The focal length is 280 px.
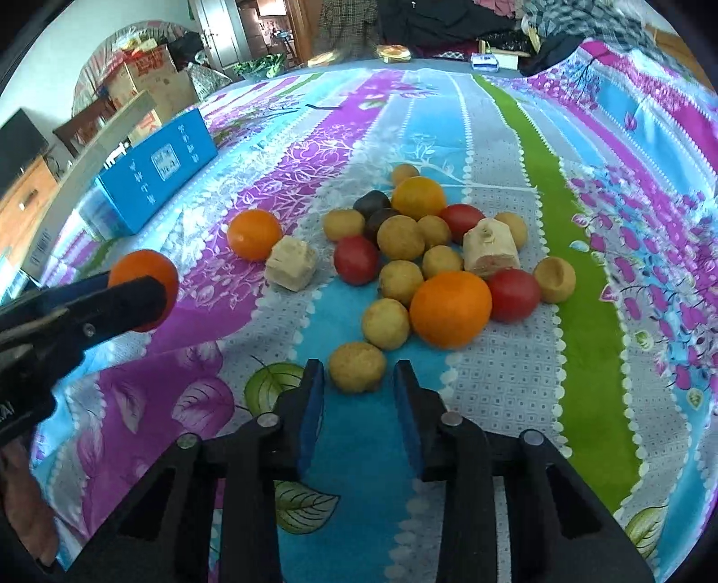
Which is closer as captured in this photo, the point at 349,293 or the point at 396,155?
the point at 349,293

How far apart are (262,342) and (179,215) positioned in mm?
158

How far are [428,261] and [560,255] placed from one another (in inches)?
3.80

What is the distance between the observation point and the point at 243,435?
0.067 metres

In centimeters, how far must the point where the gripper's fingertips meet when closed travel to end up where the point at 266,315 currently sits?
6.2

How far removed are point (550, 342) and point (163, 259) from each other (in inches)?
7.46

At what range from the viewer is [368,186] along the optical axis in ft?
0.686

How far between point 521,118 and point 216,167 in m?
0.419

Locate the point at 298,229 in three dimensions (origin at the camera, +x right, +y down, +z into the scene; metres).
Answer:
(-0.042, -0.048, 0.186)

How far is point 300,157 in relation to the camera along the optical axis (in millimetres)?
252

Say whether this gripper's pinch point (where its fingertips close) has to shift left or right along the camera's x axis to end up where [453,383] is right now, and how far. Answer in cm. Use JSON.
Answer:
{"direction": "right", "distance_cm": 4.1}

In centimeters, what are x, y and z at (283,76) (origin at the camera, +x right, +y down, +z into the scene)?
(-25.8, -76.5, 69.2)

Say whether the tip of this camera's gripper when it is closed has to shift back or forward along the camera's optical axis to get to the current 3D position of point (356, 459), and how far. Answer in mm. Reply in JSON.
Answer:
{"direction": "back", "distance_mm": 31}

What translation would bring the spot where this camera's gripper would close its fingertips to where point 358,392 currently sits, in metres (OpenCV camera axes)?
(-0.001, 0.004, -0.015)

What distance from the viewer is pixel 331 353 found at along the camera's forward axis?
0.121 metres

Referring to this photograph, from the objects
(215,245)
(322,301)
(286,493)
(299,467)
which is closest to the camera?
(299,467)

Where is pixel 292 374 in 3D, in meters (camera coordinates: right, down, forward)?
(-0.032, 0.037, 0.127)

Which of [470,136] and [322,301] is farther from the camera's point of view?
[470,136]

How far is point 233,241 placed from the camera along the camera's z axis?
0.536 feet

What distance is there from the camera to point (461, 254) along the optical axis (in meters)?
0.152

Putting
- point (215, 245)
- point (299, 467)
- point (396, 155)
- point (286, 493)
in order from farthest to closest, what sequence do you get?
point (396, 155) > point (215, 245) > point (286, 493) > point (299, 467)

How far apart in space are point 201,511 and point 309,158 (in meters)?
0.280

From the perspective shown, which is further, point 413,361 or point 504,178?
point 504,178

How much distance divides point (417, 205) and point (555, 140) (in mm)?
267

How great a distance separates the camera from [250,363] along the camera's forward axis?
0.431 ft

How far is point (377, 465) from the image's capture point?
96mm

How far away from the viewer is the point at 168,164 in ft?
0.788
